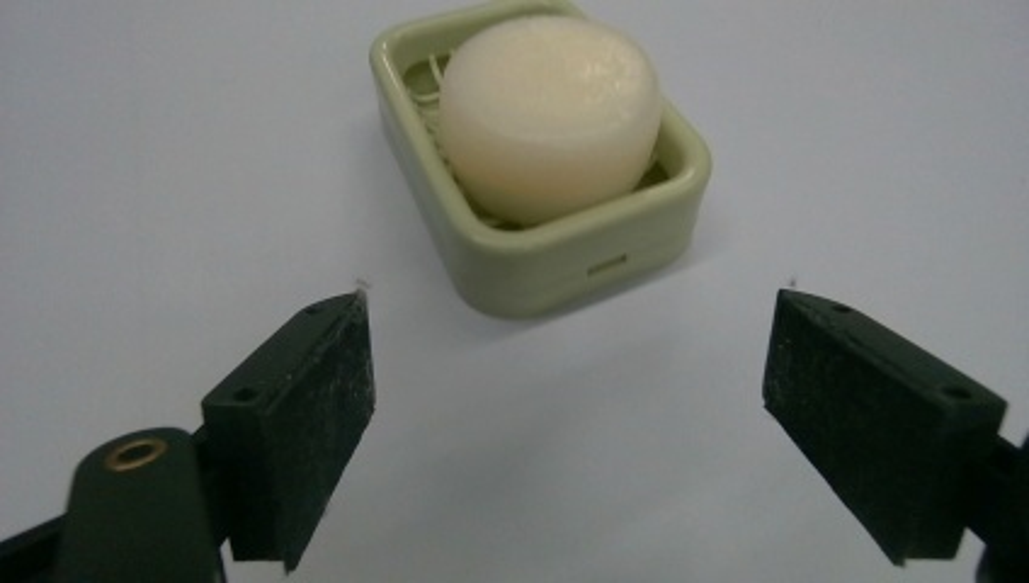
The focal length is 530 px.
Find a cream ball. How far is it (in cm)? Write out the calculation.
Pixel: (552, 100)
Edge pixels: (442, 150), (656, 78)
Span in the image = √((656 − 442)² + (150 − 78)²) = 226 px
True span ≈ 6.6 cm
Depth = focal length × true span / span in the image = 530 × 6.6 / 226 = 15.5 cm
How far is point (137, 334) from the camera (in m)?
0.166
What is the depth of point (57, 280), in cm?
17.8
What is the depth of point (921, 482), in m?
0.066
